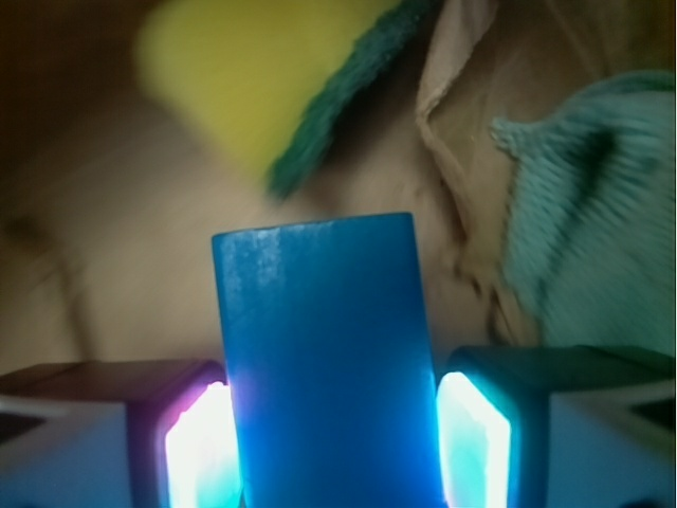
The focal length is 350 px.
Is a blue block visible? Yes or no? yes
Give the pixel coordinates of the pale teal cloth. (592,212)
